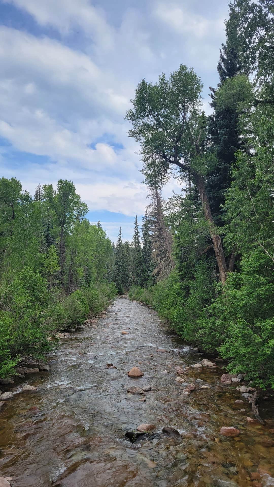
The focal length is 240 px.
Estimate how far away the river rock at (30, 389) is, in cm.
619.9
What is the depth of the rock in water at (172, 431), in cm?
446.1
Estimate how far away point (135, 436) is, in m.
4.363
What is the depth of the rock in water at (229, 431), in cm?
444.1
